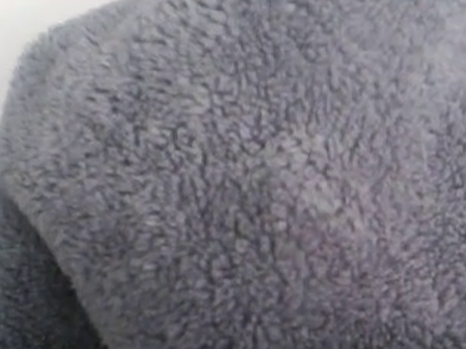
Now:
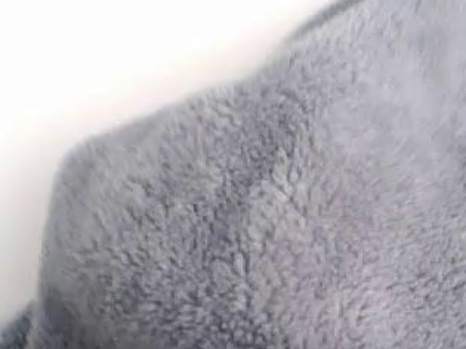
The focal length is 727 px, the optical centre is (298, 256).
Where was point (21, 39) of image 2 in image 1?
out of view
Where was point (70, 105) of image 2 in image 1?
out of view
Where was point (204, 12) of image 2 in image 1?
out of view
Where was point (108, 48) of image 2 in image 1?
out of view
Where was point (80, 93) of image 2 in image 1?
out of view
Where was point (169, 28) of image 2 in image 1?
out of view
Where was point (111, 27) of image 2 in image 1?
out of view
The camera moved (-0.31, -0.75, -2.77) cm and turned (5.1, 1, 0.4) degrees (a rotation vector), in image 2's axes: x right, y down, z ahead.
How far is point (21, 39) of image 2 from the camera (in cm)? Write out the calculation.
Match in image 1: out of view, so can't triangulate
Depth ~ 27.7 cm
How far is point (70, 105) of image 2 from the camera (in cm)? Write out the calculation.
Match in image 1: out of view, so can't triangulate
Depth ~ 27.0 cm
